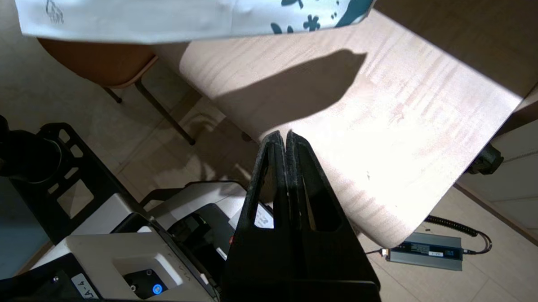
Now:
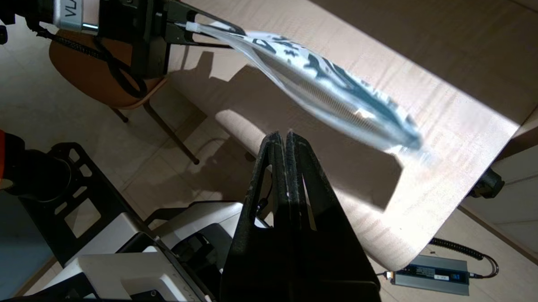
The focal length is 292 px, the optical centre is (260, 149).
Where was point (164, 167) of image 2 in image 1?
[160, 148]
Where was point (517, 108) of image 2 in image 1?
[520, 80]
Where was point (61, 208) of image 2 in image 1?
[53, 190]
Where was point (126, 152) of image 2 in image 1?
[120, 133]
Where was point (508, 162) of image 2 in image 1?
[508, 137]
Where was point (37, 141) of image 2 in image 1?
[28, 122]
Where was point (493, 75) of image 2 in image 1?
[497, 45]
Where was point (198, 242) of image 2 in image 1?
[195, 222]
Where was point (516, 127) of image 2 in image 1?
[518, 100]
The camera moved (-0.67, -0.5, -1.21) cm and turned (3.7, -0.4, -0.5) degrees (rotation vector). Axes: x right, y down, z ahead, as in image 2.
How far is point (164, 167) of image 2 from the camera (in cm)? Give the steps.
In image 1: (160, 148)
Lens distortion: small
With the camera's turn undone = (160, 148) rotated by (-3.7, 0.4, 0.5) degrees = (162, 166)
Parallax in x = 162 - 164 = -2 px, too small to triangulate
Depth by eye ≈ 120.8 cm
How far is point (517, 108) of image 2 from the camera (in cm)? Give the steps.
In image 1: (520, 80)
Lens distortion: small
With the camera's turn undone = (520, 80) rotated by (-3.7, 0.4, 0.5) degrees = (521, 102)
Parallax in y = 102 - 108 = -6 px, too small to triangulate
Depth by eye ≈ 32.6 cm
